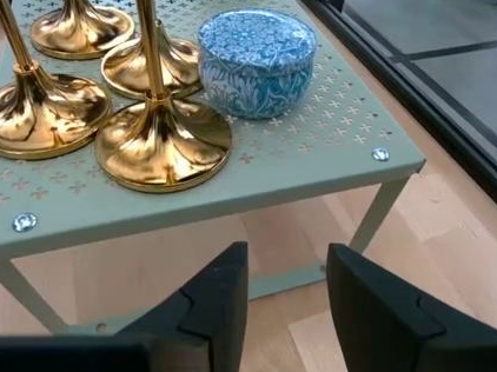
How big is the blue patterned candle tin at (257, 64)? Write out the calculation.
True size ≈ 5.9 cm
Edges: (199, 64), (312, 64)
Size in the image = 312 − 199 = 113 px
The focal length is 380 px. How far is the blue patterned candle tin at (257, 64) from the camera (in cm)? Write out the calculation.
Depth = focal length × true size / size in the image = 380 × 5.9 / 113 = 19.8 cm
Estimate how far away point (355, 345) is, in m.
0.084
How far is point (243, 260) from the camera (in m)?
0.092
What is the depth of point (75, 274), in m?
0.289
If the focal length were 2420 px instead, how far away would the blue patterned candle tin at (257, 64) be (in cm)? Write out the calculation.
Depth = focal length × true size / size in the image = 2420 × 5.9 / 113 = 126.4 cm
